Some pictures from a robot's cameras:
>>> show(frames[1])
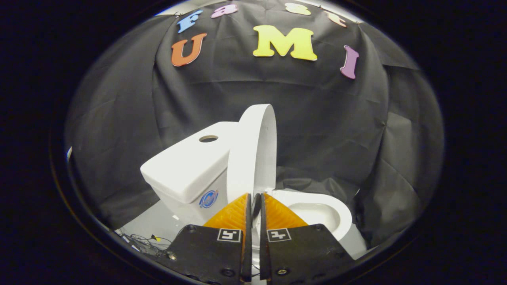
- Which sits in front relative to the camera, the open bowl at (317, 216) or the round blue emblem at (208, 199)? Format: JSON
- {"result": "round blue emblem"}
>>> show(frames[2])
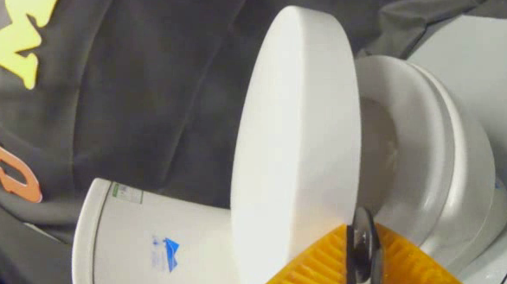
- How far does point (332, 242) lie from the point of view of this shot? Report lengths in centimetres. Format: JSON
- {"result_cm": 12.2}
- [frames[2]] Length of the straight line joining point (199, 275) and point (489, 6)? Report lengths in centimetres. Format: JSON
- {"result_cm": 109.7}
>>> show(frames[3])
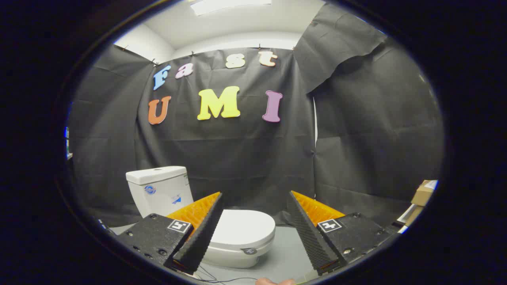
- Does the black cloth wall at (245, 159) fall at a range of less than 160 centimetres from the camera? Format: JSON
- {"result": true}
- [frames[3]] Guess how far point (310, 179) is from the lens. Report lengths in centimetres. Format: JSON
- {"result_cm": 99.5}
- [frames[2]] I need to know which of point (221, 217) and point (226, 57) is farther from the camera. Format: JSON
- {"result": "point (226, 57)"}
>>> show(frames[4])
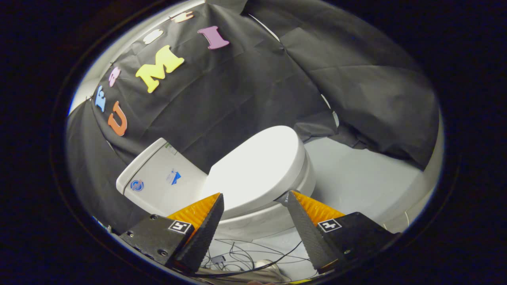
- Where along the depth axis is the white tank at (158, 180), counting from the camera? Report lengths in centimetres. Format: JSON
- {"result_cm": 35.8}
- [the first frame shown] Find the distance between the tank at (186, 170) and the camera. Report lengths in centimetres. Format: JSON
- {"result_cm": 18.3}
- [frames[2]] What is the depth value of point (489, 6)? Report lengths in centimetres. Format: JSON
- {"result_cm": 51.3}
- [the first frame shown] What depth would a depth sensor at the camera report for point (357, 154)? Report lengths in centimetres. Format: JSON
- {"result_cm": 81.8}
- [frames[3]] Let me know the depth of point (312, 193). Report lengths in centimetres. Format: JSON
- {"result_cm": 98.8}
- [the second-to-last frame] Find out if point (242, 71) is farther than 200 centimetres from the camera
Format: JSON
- {"result": false}
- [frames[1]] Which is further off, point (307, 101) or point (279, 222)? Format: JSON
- {"result": "point (307, 101)"}
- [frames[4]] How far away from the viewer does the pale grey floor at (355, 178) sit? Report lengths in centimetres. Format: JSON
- {"result_cm": 49.9}
